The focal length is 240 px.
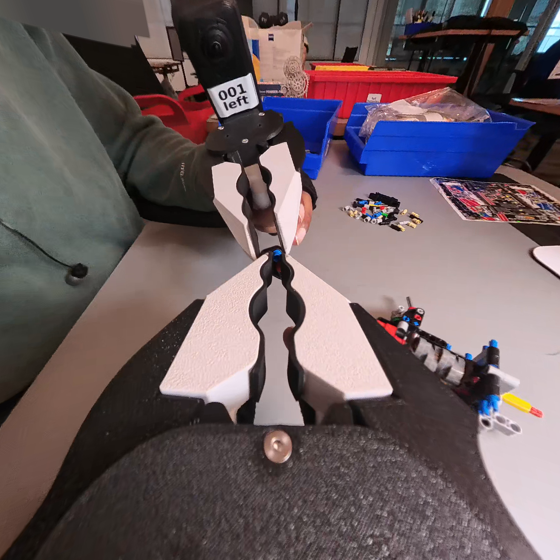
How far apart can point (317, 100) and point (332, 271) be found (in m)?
0.561

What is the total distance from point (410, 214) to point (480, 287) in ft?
0.551

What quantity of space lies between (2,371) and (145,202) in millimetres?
281

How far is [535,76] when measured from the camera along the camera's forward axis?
2.773 meters

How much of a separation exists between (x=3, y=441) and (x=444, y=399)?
25.6 cm

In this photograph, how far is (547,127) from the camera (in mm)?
1505

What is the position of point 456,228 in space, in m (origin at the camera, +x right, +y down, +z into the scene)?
(0.266, -0.079, 0.360)

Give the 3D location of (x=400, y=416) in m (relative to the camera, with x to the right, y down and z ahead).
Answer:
(0.029, 0.033, 0.059)

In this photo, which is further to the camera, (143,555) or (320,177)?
(320,177)

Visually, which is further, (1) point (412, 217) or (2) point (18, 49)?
(1) point (412, 217)

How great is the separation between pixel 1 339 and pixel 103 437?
0.639ft

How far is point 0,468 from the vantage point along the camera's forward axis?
0.150 meters

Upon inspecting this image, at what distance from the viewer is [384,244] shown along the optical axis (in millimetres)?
328

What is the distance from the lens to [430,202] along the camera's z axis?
16.56 inches

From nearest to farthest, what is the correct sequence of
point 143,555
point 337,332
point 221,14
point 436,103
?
point 143,555 < point 337,332 < point 221,14 < point 436,103

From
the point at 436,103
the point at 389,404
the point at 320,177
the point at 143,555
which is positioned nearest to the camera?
the point at 143,555

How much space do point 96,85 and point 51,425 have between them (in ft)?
1.225

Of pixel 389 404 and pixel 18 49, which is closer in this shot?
pixel 389 404

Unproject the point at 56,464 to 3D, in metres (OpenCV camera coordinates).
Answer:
(-0.139, 0.115, 0.151)

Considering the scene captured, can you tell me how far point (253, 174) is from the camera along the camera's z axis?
8.63 inches

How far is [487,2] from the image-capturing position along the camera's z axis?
4256 mm

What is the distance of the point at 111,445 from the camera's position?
0.175 ft

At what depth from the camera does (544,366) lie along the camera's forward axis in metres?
0.202
